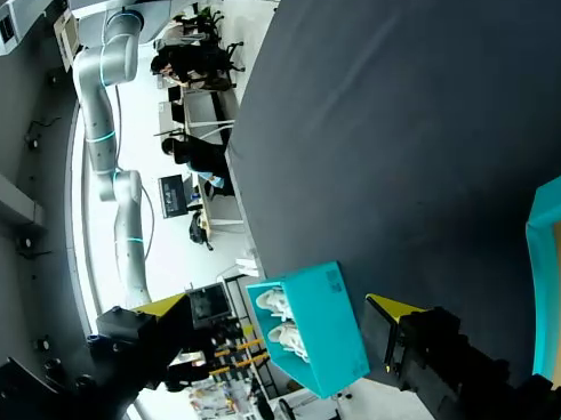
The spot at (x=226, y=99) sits 3.7 m from the camera.
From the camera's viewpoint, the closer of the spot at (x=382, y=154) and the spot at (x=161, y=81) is the spot at (x=382, y=154).
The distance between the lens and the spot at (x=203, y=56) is 2.7 m.
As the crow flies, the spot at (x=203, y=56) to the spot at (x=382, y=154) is 3.3 m.
